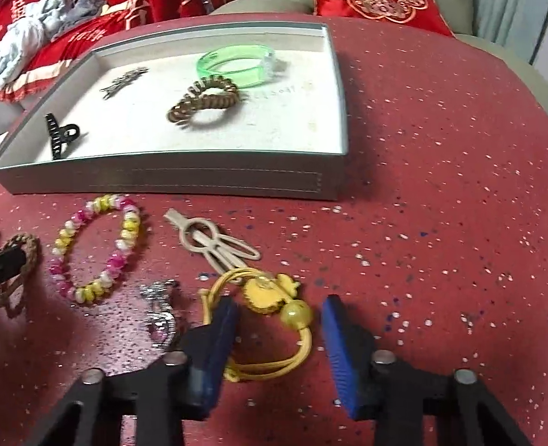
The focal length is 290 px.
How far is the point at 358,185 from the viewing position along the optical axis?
166mm

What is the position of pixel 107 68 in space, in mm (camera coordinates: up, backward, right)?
(204, -286, -217)

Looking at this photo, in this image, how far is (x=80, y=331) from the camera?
0.120 m

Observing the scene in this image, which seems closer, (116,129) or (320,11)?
(116,129)

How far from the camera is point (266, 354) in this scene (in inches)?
4.61

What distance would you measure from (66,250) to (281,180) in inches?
5.59

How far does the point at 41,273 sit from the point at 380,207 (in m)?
0.220

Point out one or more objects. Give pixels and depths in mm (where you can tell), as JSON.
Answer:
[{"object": "round red speckled table", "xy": [447, 218], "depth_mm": 152}, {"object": "beige hair clip", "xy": [211, 239], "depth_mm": 144}, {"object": "pink-stone brooch", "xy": [161, 315], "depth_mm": 119}, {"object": "grey tray", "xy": [165, 183], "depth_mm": 157}, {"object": "duck charm", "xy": [276, 297], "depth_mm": 124}, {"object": "pink-yellow bead bracelet", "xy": [100, 248]}]

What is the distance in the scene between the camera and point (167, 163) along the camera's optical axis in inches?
5.55

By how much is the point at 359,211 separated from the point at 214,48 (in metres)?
0.250

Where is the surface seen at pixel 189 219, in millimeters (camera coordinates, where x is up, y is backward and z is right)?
(2, -149, -45)

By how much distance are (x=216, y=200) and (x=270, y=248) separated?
0.044 m

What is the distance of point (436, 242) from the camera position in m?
0.144

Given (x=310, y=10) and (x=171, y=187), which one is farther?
(x=310, y=10)

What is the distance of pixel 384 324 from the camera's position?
12.2 centimetres

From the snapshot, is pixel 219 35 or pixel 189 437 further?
pixel 219 35

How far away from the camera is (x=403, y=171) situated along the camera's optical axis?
17.3 centimetres

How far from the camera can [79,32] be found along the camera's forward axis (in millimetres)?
748
